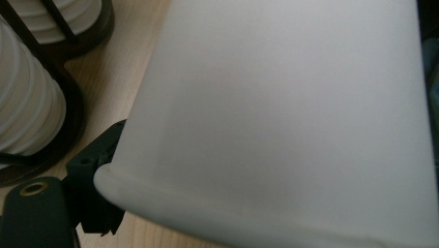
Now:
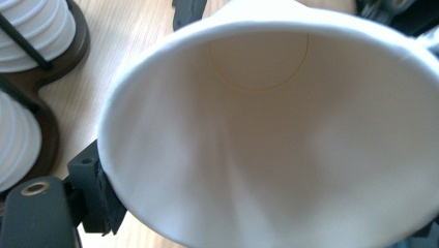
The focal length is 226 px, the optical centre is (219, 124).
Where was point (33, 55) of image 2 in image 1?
[62, 27]
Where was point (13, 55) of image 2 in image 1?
[45, 25]
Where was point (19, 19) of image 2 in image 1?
out of view
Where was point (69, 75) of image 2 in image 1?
[94, 51]
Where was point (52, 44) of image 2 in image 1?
[79, 18]
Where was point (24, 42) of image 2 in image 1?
[56, 13]
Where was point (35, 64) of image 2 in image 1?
[63, 37]
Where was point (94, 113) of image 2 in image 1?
[117, 89]
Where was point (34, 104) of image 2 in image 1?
[61, 76]
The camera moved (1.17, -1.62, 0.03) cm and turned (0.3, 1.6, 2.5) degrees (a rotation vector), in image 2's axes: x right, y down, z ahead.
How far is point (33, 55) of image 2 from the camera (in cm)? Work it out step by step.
In image 1: (62, 27)
Lens distortion: small
Corrected for the turn = (62, 27) rotated by (-0.3, -1.6, -2.5) degrees = (49, 34)
Disparity in y = 34 - 55 = -21 px
Pixels from centre = 34 - 124 = -90 px
Depth = (focal length · move down - pixels from centre · move ahead) / disparity = (226 · (-1.62) - (-90) · 0.03) / (-21) = (-366.12 - (-2.7)) / (-21) = -363.42 / (-21) = 17.3 cm
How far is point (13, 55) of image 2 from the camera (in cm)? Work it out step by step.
In image 1: (45, 25)
Lens distortion: small
Corrected for the turn = (45, 25) rotated by (-0.3, -1.6, -2.5) degrees = (31, 32)
Disparity in y = 32 - 55 = -23 px
Pixels from centre = 32 - 124 = -92 px
Depth = (focal length · move down - pixels from centre · move ahead) / disparity = (226 · (-1.62) - (-92) · 0.03) / (-23) = (-366.12 - (-2.76)) / (-23) = -363.36 / (-23) = 15.8 cm
